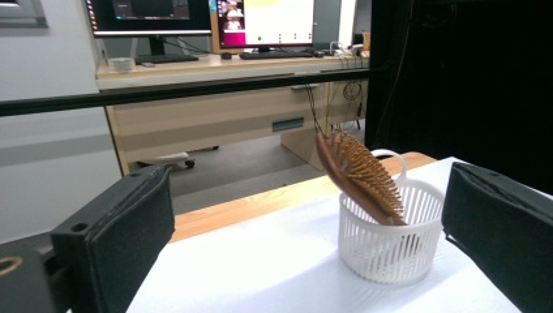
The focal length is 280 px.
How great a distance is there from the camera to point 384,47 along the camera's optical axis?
1.41 meters

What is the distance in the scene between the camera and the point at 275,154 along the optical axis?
215.1 centimetres

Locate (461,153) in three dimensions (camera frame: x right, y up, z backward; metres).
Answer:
(0.958, 0.015, -1.451)

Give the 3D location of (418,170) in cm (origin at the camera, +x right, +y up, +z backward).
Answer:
(31.7, -3.1, -62.7)

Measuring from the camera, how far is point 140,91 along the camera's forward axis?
0.96 metres

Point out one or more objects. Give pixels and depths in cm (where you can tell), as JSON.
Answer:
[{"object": "wooden desk", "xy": [215, 98]}, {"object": "hairbrush", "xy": [358, 175], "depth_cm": 26.8}, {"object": "basket", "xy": [389, 245], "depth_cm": 31.7}]

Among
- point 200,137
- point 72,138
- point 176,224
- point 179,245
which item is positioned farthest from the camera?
point 200,137

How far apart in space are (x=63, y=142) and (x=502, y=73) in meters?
1.89

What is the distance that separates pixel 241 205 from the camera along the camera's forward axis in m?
0.54

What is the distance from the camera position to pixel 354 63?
66.96 inches

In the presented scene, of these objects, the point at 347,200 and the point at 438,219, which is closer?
the point at 438,219

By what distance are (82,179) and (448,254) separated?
1.40m

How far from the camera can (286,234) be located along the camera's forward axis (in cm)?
43.3

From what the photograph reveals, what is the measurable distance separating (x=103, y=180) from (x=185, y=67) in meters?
0.65

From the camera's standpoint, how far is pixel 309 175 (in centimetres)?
185.9

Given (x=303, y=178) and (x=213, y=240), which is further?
(x=303, y=178)

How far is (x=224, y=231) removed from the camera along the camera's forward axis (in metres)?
0.44

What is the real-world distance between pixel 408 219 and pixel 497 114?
120.5 cm
